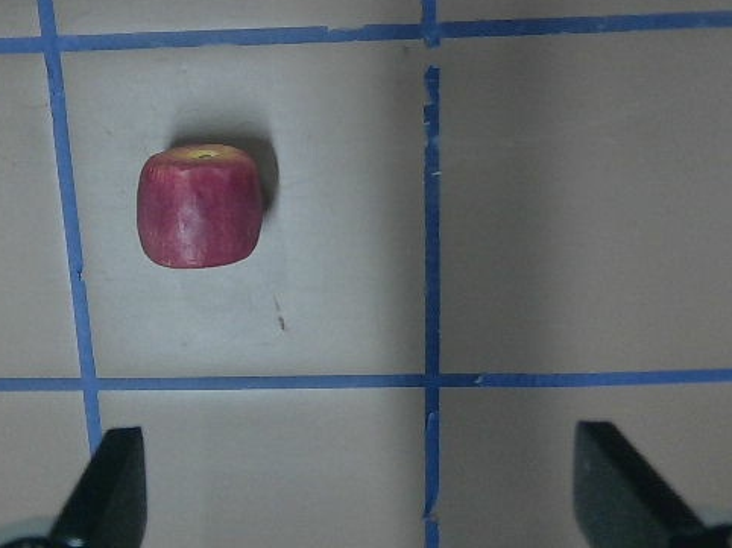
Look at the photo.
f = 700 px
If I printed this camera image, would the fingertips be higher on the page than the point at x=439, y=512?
Yes.
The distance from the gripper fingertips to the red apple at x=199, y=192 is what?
The red apple at x=199, y=192 sits 24.9 cm from the gripper's fingertips.
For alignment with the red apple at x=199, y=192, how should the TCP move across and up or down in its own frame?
Aligning the claw with the red apple at x=199, y=192 in the gripper's own frame takes 7.0 cm to the left and 2.8 cm up.
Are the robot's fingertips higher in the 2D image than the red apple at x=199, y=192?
No.
